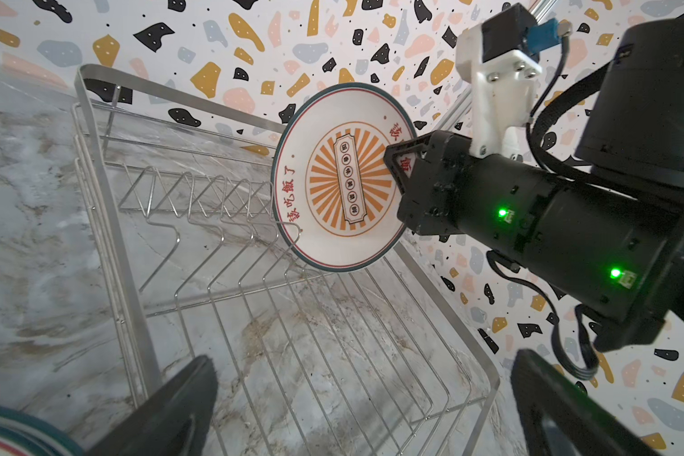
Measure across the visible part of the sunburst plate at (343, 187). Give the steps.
Actual size ≈ 18.0 cm
Opposite edges: (328, 269), (353, 83)
Size in pixels = √((353 - 328)² + (269 - 83)²) = 188 px
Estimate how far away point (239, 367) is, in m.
0.280
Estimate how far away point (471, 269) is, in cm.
75.3
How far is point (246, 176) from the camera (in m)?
0.497
